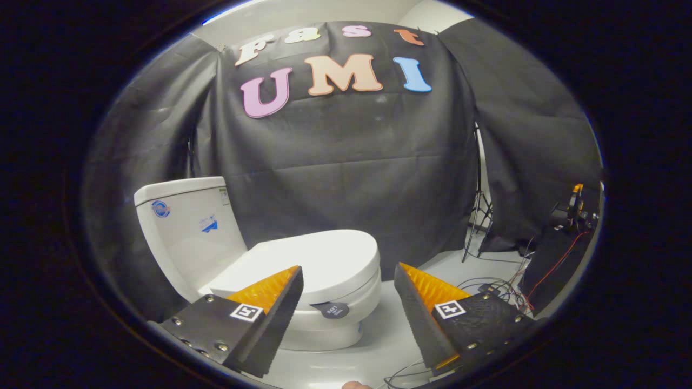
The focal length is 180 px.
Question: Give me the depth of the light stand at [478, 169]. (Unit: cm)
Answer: about 84 cm

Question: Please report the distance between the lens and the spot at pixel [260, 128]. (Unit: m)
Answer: about 0.71 m

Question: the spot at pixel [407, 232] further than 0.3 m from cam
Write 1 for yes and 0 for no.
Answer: 1

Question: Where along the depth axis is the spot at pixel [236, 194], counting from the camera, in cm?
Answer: about 74 cm

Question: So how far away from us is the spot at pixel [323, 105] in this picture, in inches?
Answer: about 27 in

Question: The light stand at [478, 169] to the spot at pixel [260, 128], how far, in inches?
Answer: about 48 in

